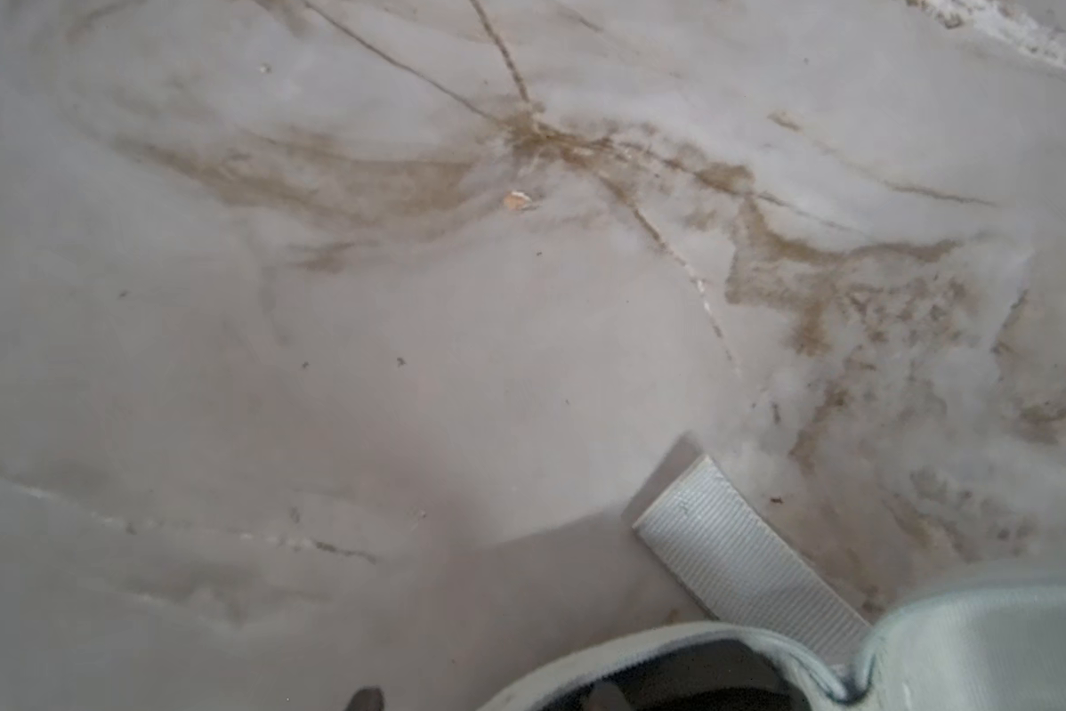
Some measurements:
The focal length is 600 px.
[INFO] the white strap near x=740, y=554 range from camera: 13.0 centimetres
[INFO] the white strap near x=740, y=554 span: 5.7 centimetres
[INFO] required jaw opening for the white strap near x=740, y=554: 2.3 centimetres
